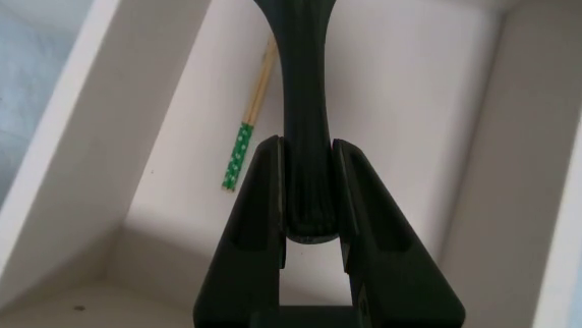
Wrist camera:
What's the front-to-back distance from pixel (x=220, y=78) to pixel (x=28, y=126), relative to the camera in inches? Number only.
15.2
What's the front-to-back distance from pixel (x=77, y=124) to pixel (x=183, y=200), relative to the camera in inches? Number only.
5.2
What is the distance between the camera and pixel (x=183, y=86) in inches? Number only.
14.7
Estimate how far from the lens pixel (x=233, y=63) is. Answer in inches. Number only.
14.8
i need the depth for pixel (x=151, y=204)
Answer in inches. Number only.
14.3
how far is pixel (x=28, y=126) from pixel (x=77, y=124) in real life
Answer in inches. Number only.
27.6
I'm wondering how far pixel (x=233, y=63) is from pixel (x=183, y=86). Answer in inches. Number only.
2.4
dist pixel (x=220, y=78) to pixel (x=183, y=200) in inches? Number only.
5.6
